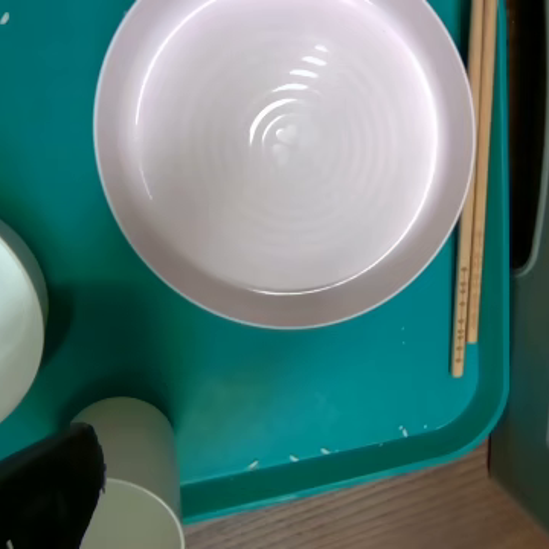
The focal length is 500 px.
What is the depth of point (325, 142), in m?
0.261
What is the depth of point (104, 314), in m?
0.259
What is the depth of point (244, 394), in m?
0.289
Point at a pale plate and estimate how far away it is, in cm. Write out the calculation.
Pixel: (285, 113)
Endpoints: (99, 163), (471, 163)
Size in the image = 471 - 99 = 372 px
Real size ≈ 18.4 cm
Distance from the camera = focal length × real size / size in the image = 500 × 18.4 / 372 = 24.7 cm
